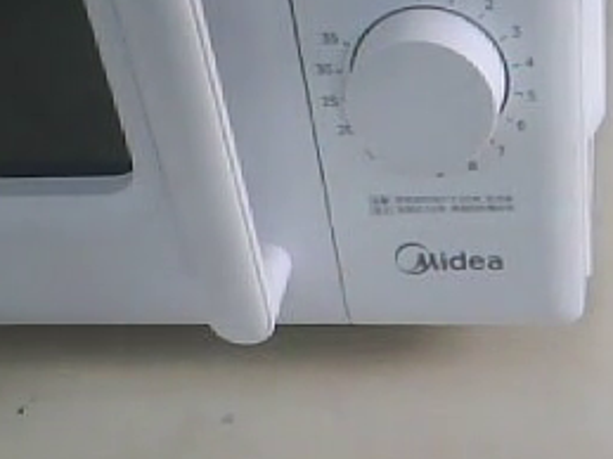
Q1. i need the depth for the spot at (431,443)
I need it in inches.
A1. Approx. 14.7 inches

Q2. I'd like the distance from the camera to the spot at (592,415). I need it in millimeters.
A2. Approx. 371 millimeters

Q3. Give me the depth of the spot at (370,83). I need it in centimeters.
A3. Approx. 32.6 centimeters

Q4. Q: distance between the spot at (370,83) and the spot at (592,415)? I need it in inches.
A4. Approx. 5.3 inches

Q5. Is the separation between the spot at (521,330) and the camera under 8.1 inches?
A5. No

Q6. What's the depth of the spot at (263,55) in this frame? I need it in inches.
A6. Approx. 13.6 inches

